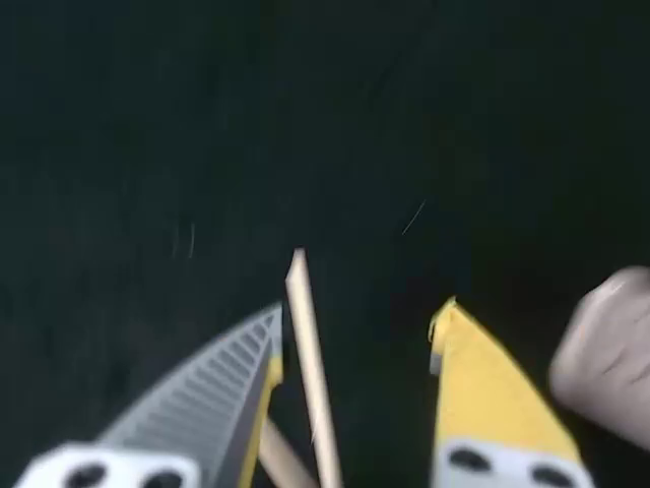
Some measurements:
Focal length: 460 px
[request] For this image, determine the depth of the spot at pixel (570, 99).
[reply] I'd estimate 9.2 inches.
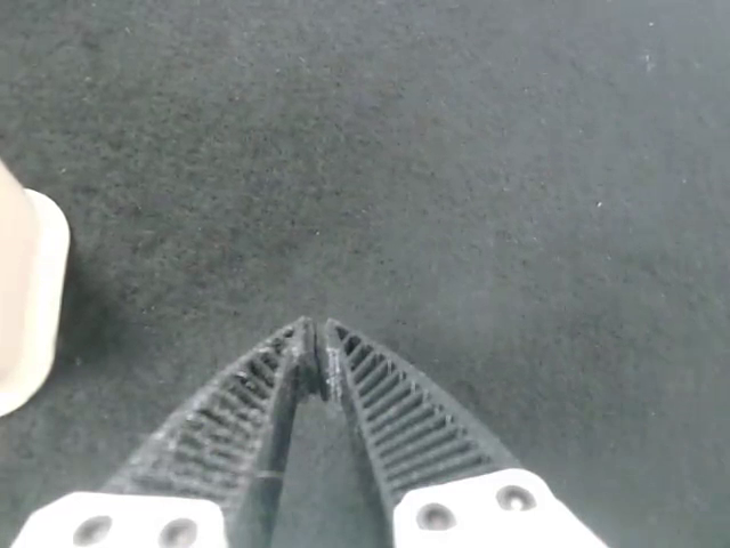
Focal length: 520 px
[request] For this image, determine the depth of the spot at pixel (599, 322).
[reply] I'd estimate 7.7 inches.
